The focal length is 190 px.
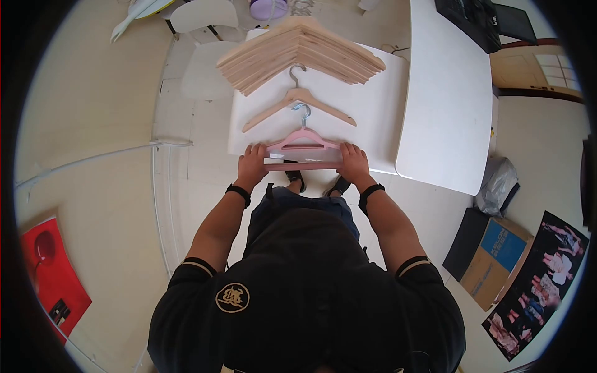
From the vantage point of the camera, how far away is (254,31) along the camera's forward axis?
1.796ft

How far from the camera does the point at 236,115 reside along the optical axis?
0.611 meters

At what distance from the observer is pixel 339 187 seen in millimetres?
1282

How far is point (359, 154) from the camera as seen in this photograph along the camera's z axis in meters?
0.583

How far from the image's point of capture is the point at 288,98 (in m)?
0.562

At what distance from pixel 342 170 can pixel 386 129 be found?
0.256 metres

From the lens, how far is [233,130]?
0.625 m

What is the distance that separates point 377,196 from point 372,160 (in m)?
0.288

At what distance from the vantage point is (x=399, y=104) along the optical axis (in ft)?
2.182

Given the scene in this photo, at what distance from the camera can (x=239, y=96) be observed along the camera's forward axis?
0.599 meters

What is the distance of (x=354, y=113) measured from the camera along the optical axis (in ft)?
2.052

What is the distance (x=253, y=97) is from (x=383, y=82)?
1.576ft

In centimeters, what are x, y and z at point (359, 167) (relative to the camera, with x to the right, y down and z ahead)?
(16.2, -4.7, 55.3)

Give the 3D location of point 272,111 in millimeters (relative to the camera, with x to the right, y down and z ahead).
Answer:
(-104, -225, 563)

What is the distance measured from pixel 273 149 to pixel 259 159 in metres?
0.064

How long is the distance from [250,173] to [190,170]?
3.431ft

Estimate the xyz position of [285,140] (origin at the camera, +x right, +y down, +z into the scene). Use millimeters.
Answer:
(-62, -135, 594)
